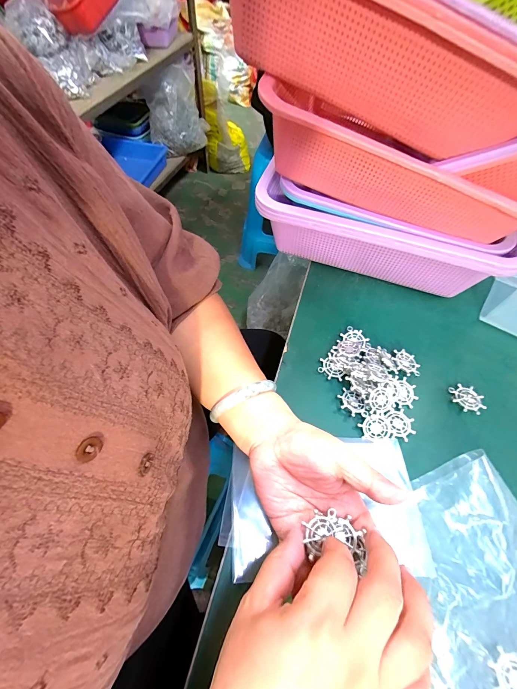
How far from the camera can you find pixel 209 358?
26.5cm

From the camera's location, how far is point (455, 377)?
1.048ft

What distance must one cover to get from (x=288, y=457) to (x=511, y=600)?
0.178 m

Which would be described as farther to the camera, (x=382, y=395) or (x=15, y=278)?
(x=382, y=395)

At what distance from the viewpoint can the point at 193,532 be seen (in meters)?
0.301

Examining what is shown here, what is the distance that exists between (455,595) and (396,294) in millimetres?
302

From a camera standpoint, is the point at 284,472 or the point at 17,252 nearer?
the point at 17,252

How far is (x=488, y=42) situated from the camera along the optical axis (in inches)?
7.03

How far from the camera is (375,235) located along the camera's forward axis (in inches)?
11.87

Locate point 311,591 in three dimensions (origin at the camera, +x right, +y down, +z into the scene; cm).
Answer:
(2.8, 13.0, 15.0)

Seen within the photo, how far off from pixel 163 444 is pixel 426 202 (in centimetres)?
32.2

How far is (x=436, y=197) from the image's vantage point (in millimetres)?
273

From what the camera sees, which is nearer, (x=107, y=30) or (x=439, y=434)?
(x=439, y=434)

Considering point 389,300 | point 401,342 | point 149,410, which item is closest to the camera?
point 149,410

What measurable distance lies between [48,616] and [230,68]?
109.91 inches

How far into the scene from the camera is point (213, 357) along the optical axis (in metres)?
0.266

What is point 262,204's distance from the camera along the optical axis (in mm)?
321

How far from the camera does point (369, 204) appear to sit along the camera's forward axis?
0.315 meters

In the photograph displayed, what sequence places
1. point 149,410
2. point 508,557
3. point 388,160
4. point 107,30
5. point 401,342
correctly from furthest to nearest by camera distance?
point 107,30, point 401,342, point 388,160, point 508,557, point 149,410

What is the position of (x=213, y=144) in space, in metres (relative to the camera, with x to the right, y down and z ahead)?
(-0.258, -1.143, 1.632)

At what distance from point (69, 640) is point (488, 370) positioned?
41.6 cm

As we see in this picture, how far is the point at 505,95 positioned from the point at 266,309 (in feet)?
3.076

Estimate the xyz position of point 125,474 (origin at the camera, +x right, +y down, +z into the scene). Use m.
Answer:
(-0.073, 0.072, 0.158)
